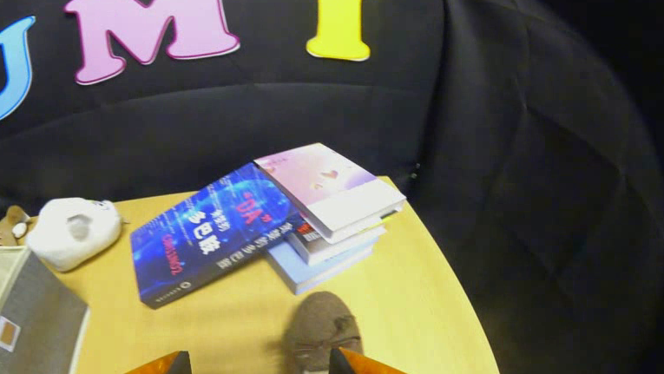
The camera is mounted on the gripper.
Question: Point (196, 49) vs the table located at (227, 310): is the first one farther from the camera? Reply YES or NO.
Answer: YES

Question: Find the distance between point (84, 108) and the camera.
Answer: 44.4 cm

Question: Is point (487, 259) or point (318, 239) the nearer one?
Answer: point (318, 239)

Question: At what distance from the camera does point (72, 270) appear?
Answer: 35.4 cm

